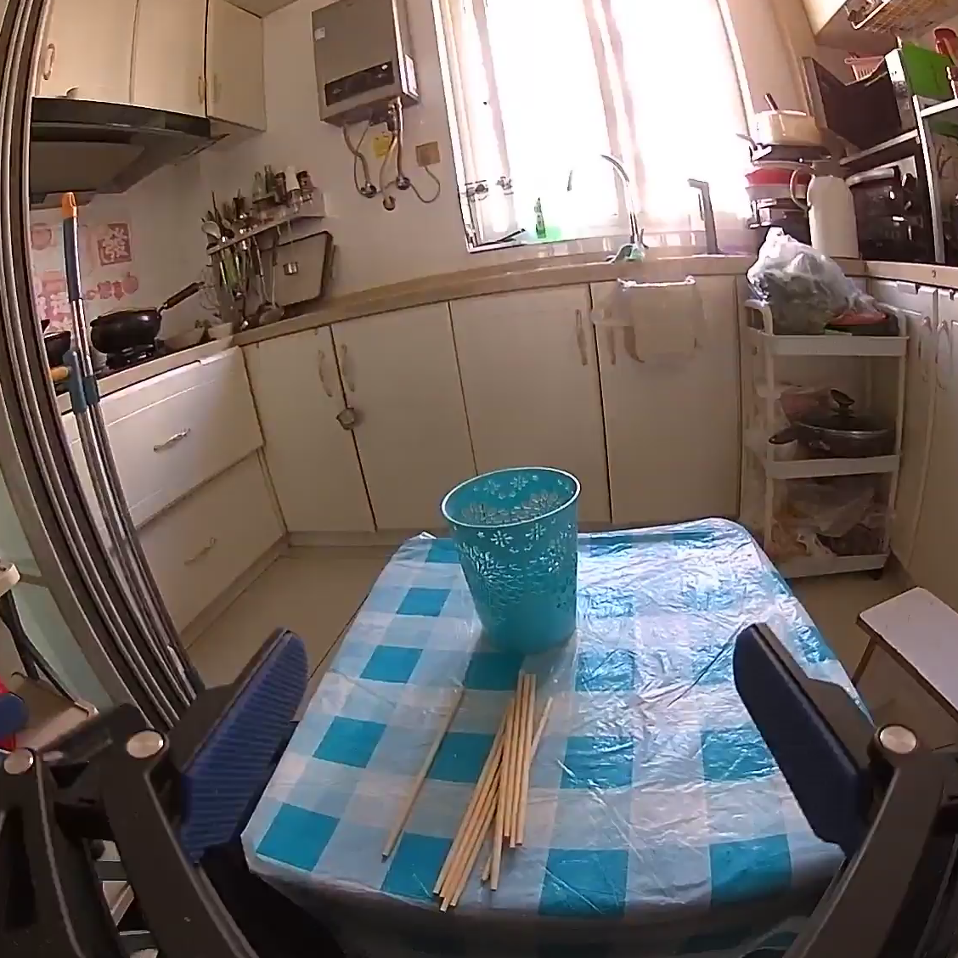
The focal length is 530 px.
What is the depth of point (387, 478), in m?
1.573
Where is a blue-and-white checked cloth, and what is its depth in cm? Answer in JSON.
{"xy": [669, 855], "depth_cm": 28.5}
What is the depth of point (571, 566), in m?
0.510
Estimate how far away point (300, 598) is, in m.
1.460
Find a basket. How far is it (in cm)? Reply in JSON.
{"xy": [537, 579], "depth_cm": 48.4}
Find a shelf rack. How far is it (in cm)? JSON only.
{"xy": [768, 346], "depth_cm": 98.8}
